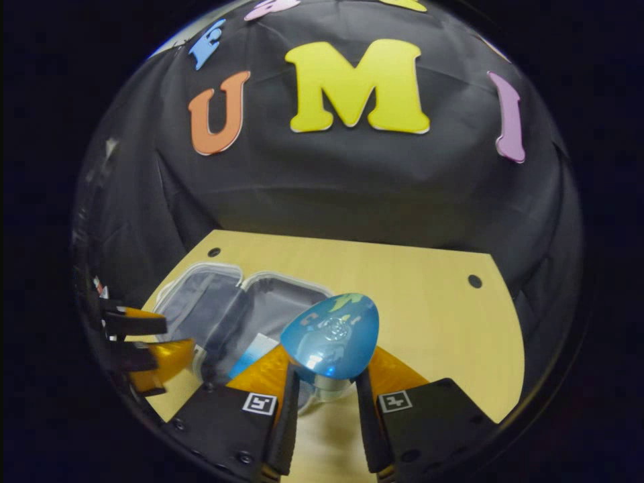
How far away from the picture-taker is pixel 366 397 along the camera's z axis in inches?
2.63

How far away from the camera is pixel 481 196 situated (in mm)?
529

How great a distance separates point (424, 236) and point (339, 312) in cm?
64.4

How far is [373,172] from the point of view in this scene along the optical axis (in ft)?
1.877

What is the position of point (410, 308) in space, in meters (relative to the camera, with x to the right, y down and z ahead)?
(0.197, 0.162, 0.436)

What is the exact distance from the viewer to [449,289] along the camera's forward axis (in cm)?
46.5

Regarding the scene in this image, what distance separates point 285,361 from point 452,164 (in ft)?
2.096

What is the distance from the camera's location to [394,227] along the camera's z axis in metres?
0.658

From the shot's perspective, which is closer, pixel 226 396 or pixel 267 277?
pixel 226 396

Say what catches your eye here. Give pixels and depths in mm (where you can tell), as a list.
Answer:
- blue cap [331,334]: 88 mm
- suitcase [211,295]
- tube [251,349]

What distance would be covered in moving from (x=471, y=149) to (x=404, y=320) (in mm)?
537

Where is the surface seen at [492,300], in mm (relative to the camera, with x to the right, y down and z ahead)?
(425, 153, 406)

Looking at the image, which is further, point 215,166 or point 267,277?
point 215,166

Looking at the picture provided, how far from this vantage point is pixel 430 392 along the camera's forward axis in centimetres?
5.8

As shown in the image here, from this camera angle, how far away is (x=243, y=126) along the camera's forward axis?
510mm

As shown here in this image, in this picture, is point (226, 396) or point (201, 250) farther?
point (201, 250)

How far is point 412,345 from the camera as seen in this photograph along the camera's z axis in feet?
1.161
